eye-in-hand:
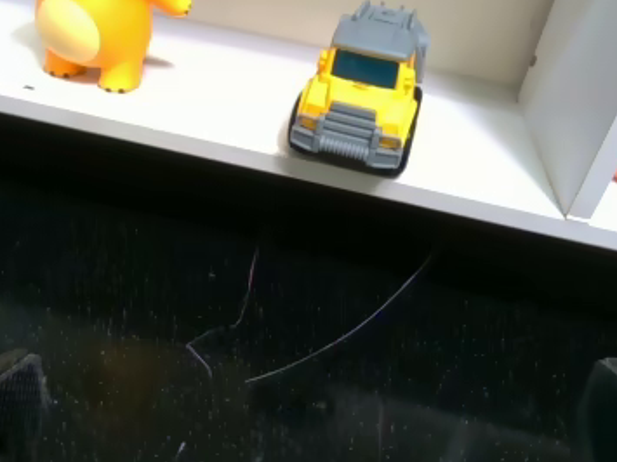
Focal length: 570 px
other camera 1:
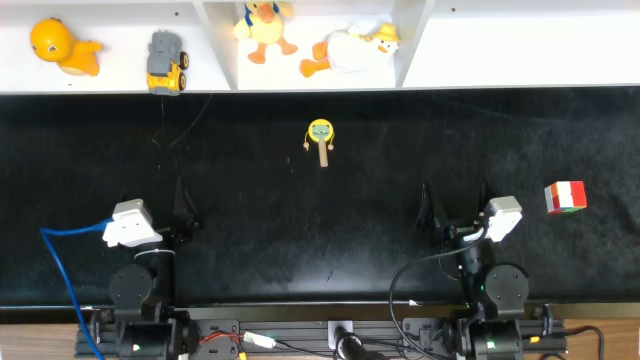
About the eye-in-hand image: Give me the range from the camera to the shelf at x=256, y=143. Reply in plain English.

It's 29.9cm away.

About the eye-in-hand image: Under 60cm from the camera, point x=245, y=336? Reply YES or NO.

YES

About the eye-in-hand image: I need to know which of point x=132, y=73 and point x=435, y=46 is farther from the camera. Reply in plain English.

Point x=435, y=46 is the farther one.

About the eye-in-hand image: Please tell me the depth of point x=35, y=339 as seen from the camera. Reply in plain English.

That's 29.4cm.

